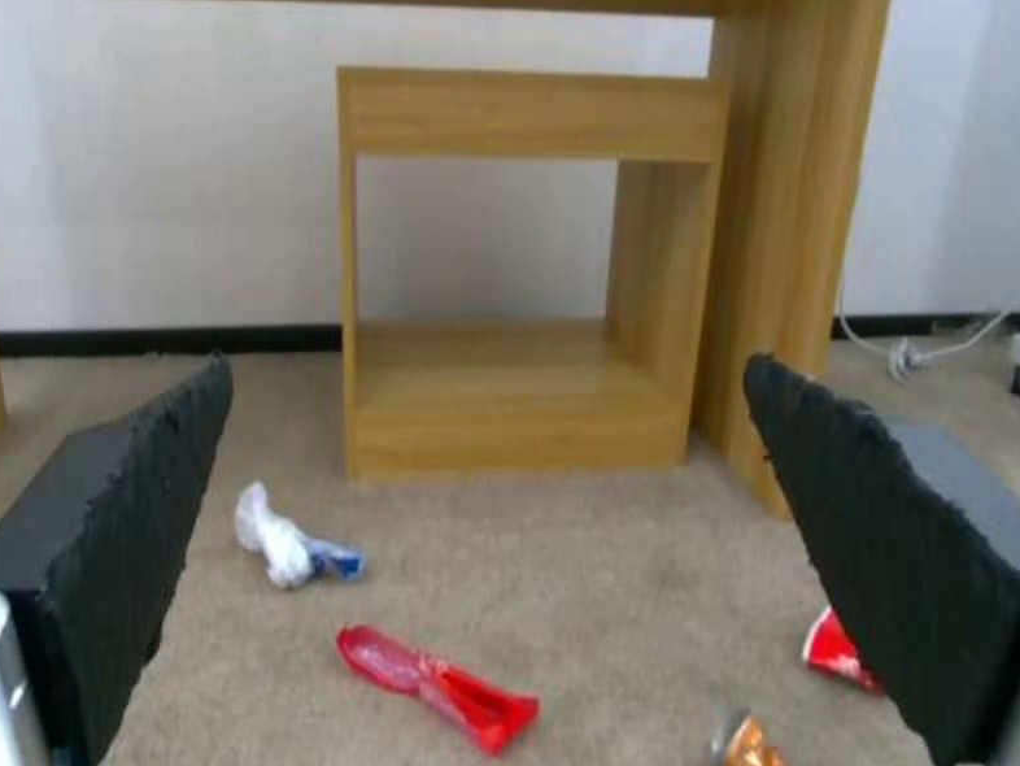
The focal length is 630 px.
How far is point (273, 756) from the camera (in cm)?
61.7
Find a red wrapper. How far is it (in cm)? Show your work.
Position in the image: (439, 687)
Edge pixels: (339, 653), (524, 730)
Apparent size = √((524 − 339)² + (730 − 653)²) = 200 px
Actual size ≈ 21.5 cm
Depth = focal length × actual size ÷ apparent size = 630 × 21.5 ÷ 200 = 67.7 cm
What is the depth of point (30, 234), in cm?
133.5
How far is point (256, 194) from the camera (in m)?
1.371
